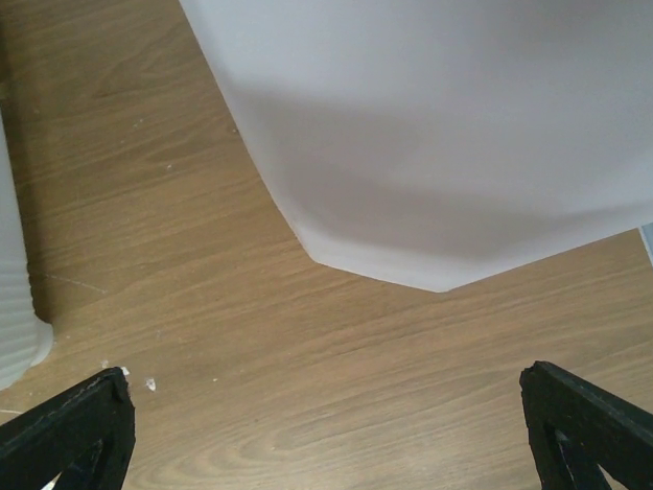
**Question:** Does the spot at pixel (x=616, y=470) appear closer to the camera than the spot at pixel (x=80, y=47) in this picture?
(1) No
(2) Yes
**Answer:** (2)

**Question:** does the camera sit more than 50 cm from the spot at pixel (x=135, y=309)
(1) Yes
(2) No
**Answer:** (2)

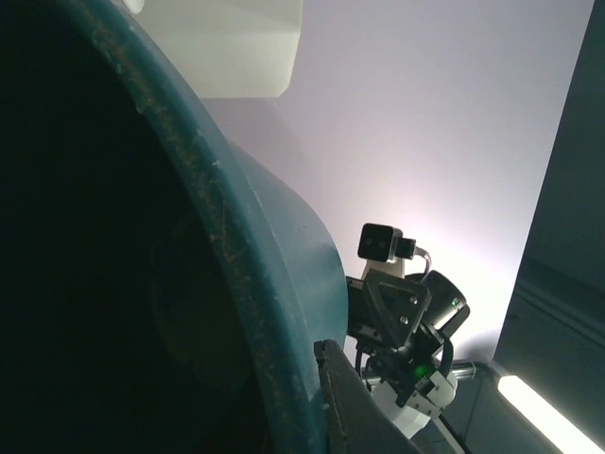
**Question:** Does the spot at pixel (x=405, y=396) appear closer to the camera than the spot at pixel (x=469, y=142) in this picture?
(1) No
(2) Yes
**Answer:** (2)

**Question:** does the camera sit more than 50 cm from the spot at pixel (x=404, y=203)
(1) No
(2) Yes
**Answer:** (2)

